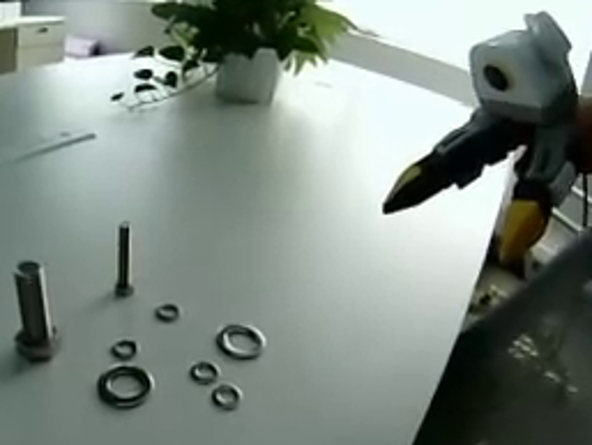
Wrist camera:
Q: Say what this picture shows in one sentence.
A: Two upright metal bolts and several metal rings sit on a pale tabletop, with a gripper at the right and a potted plant in the background.
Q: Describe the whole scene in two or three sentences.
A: A pale table holds two bolts standing on their heads, one thick and one thin, beside six metal rings of different sizes. A leafy green plant in a white pot stands at the back, and a thin, light-coloured strip lies on the left. A gripper with black and yellow fingers reaches in from the right.
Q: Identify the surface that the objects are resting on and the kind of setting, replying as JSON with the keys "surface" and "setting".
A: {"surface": "smooth, pale tabletop", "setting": "indoor room"}
Q: What is the distance between the camera and the thinner small bolt located at (123, 257)?
A: 14.1 inches
